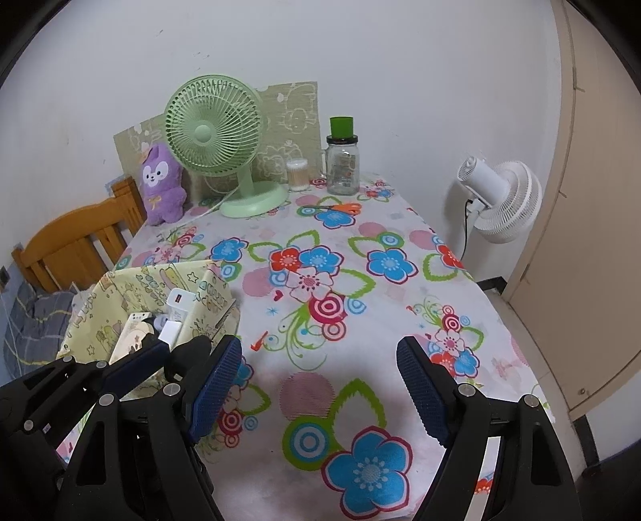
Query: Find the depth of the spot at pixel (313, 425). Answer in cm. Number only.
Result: 21.0
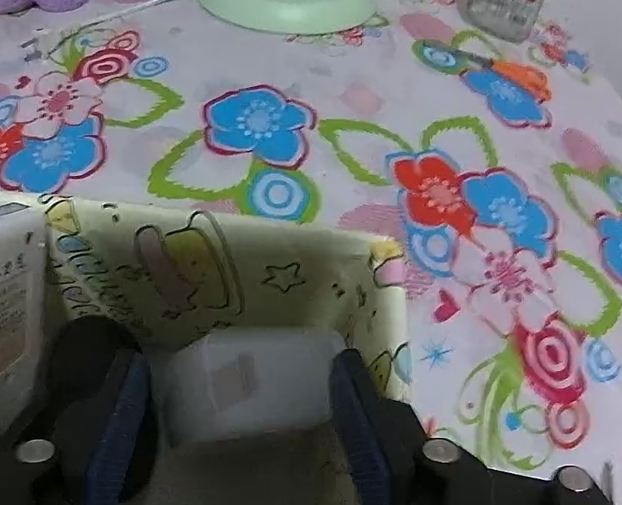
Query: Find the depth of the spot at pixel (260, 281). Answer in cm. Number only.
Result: 14.8
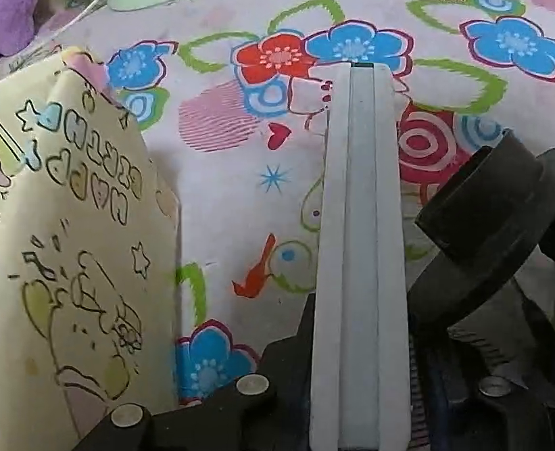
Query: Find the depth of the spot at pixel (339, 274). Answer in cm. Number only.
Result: 9.1
